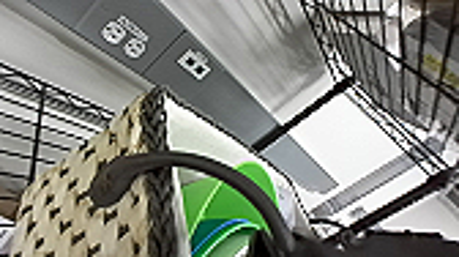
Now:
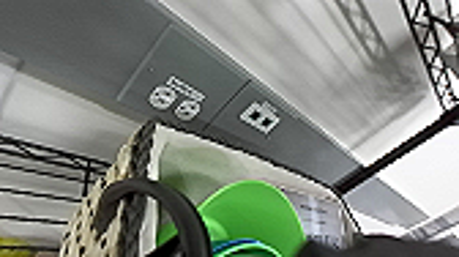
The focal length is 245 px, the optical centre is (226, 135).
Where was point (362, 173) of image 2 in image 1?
[277, 130]
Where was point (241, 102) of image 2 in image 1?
[179, 48]
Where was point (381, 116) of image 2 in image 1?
[294, 84]
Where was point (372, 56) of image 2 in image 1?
[283, 29]
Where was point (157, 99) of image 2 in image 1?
[109, 34]
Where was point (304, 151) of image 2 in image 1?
[232, 104]
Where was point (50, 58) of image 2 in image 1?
out of view
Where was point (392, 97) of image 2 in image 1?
[300, 68]
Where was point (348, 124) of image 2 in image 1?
[268, 88]
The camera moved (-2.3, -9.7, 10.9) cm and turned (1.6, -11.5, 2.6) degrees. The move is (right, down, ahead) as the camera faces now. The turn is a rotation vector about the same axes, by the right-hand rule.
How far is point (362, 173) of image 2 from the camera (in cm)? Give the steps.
Same point in image 1: (277, 130)
Lens distortion: small
Without the rotation = (277, 130) rotated by (-1.6, 11.5, -2.6) degrees = (331, 133)
Shift in y = 133 − 173 = -40 px
Pixels from centre = 133 − 135 = -2 px
Depth = (focal length × move down − pixels from centre × move ahead) / shift = (245 × (-9.7) − (-2) × 10.9) / (-40) = (-2376.5 − (-21.8)) / (-40) = -2354.7 / (-40) = 58.9 cm
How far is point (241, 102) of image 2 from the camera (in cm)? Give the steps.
Same point in image 1: (179, 48)
Lens distortion: small
Without the rotation = (179, 48) rotated by (-1.6, 11.5, -2.6) degrees = (225, 58)
Shift in y = 58 − 102 = -44 px
Pixels from centre = 58 − 135 = -77 px
Depth = (focal length × move down − pixels from centre × move ahead) / shift = (245 × (-9.7) − (-77) × 10.9) / (-44) = (-2376.5 − (-839.3)) / (-44) = -1537.2 / (-44) = 34.9 cm
